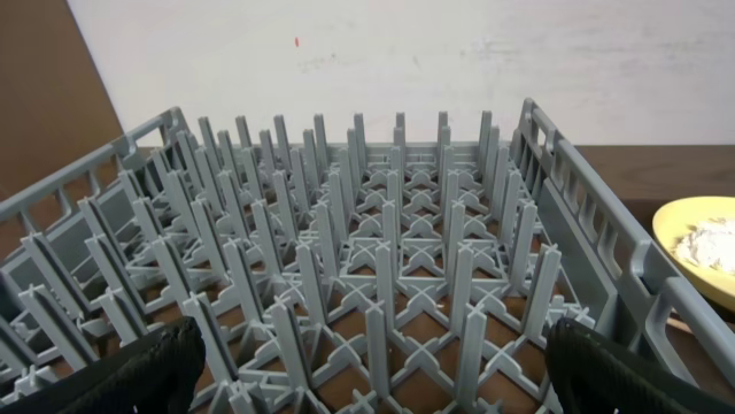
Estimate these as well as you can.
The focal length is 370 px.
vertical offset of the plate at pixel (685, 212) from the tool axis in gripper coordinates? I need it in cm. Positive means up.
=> -10.0
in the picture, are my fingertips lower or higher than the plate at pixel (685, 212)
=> lower
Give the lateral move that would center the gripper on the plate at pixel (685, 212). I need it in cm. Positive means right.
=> +32.6
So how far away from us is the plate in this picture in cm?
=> 38.2
